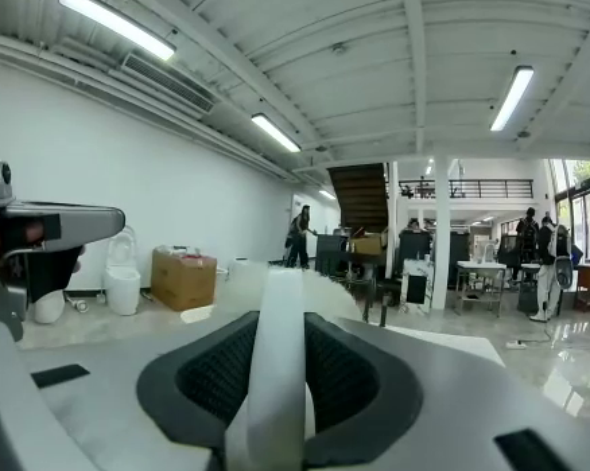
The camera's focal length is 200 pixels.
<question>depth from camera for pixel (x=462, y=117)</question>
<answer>Around 2.26 meters.</answer>
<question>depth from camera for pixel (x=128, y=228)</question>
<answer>Around 2.17 meters.</answer>
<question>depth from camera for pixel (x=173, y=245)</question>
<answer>Around 2.93 meters.</answer>
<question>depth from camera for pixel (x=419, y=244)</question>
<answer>Around 3.43 meters.</answer>
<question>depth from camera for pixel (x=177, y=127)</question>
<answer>Around 2.64 meters.</answer>
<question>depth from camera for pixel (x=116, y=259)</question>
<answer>Around 2.02 meters.</answer>
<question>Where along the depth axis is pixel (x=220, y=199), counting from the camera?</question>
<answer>Around 3.65 meters.</answer>
